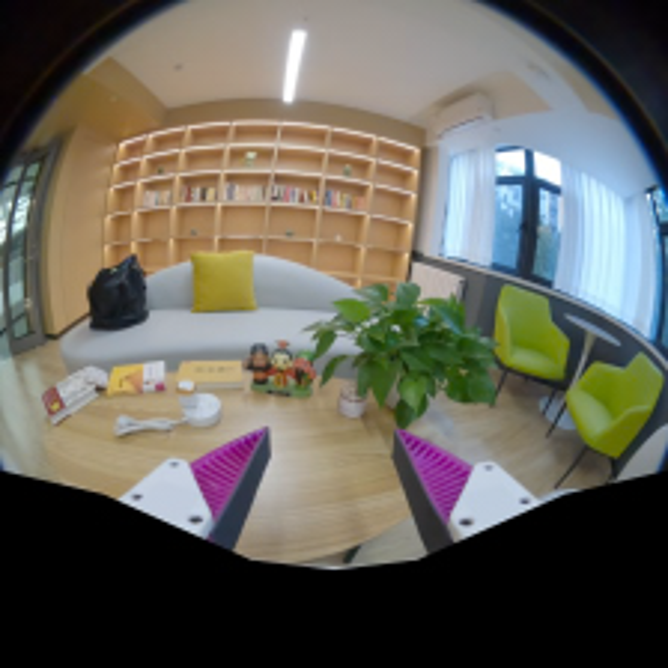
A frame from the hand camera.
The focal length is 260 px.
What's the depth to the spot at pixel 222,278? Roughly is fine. 5ft
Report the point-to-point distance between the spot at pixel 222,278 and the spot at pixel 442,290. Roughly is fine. 7ft
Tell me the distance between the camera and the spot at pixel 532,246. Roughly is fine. 7ft
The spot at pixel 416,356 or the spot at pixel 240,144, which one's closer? the spot at pixel 416,356
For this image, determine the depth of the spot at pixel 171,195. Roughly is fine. 7ft
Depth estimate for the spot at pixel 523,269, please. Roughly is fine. 7ft
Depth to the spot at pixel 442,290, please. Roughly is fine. 8ft
